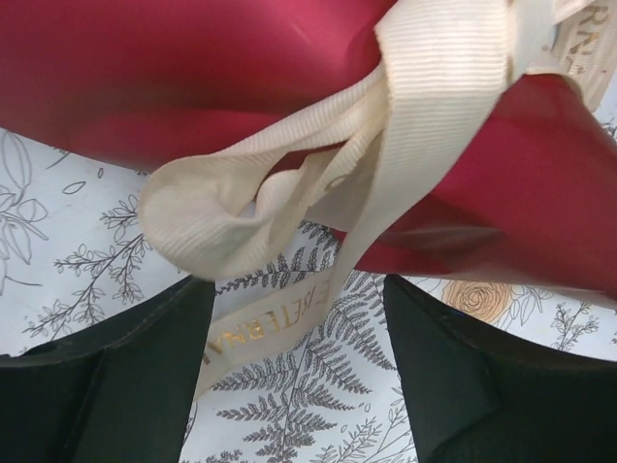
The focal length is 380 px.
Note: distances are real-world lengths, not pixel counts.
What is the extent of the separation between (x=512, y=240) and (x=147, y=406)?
107 millimetres

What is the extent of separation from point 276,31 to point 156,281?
0.118 metres

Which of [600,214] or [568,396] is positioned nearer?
[568,396]

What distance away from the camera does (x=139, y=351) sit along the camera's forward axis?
8.4 cm

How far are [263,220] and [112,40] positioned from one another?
44 mm

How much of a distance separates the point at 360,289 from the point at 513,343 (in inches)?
3.85

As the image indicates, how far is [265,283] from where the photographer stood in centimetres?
16.6

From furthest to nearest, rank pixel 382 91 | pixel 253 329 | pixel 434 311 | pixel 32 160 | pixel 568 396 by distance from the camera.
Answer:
pixel 253 329 > pixel 32 160 > pixel 434 311 > pixel 382 91 > pixel 568 396

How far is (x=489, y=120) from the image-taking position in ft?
0.294

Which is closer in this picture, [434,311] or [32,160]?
[434,311]

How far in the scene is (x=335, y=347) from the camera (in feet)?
0.601

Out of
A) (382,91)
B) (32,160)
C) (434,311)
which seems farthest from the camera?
(32,160)

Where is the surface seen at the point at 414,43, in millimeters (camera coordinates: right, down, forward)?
(19, -33, 67)

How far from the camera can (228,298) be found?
16.5cm

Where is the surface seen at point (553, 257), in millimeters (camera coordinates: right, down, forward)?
(76, 8, 119)

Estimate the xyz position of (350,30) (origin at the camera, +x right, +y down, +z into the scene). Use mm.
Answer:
(8, -38, 73)

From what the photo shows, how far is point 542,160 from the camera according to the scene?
0.102 m

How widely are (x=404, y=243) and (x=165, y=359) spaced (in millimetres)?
87

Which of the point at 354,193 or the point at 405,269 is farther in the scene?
the point at 405,269

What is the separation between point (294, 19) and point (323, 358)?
0.151 m

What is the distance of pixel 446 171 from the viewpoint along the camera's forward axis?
0.283ft

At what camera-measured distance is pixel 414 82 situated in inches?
2.64

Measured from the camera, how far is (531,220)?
0.107 m
